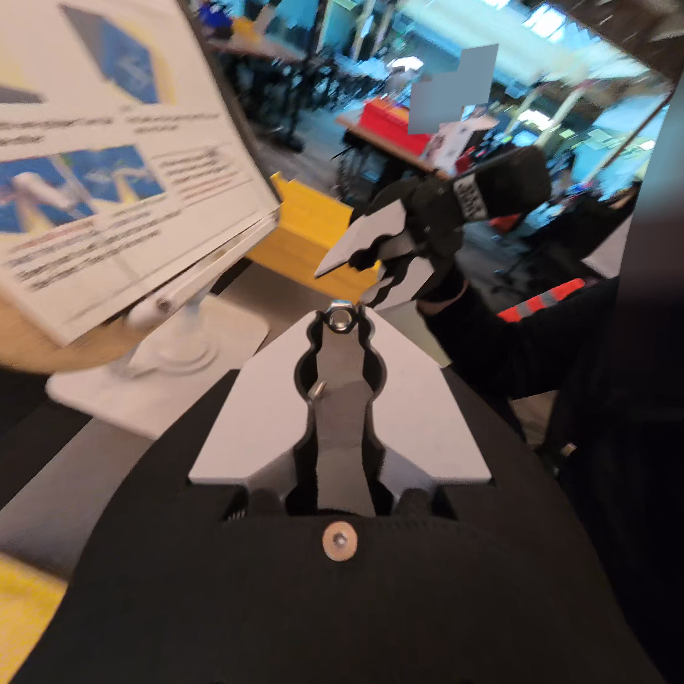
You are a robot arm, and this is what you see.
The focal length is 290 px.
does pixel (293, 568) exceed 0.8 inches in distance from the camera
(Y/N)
Y
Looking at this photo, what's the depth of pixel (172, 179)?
Close to 9.6 inches.
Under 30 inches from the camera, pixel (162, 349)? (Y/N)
Y
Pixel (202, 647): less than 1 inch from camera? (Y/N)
N
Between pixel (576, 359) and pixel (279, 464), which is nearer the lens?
pixel (279, 464)
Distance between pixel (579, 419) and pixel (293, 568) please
~18.6 inches
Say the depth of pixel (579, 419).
I'd say 15.0 inches.
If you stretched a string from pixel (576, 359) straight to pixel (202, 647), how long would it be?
They're about 20.0 inches apart.
